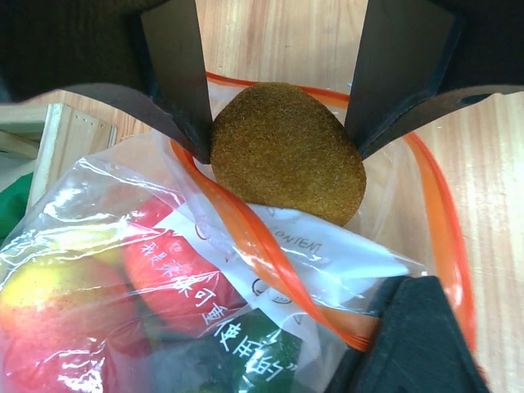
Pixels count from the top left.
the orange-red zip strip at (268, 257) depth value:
9.7 cm
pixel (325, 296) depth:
10.0 cm
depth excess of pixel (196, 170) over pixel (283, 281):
2.7 cm
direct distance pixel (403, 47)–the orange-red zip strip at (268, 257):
6.8 cm
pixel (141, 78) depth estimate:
6.4 cm
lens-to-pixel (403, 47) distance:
8.2 cm
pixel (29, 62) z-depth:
3.9 cm
